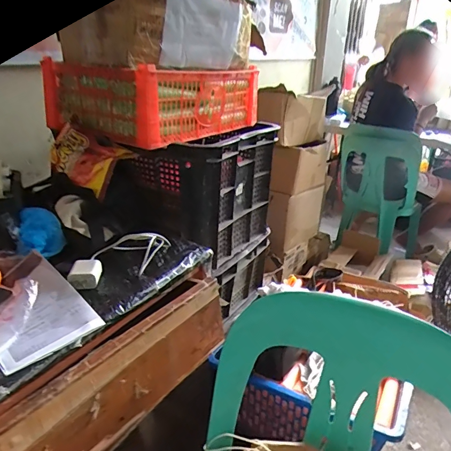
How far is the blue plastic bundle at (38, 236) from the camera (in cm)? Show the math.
Edge pixels: (45, 208), (45, 258)
Real size ≈ 8.5 cm
Apparent size = 258 - 208 = 50 px
Focal length ≈ 390 px
Depth = focal length · real size / apparent size = 390 · 8.5 / 50 = 66.3 cm
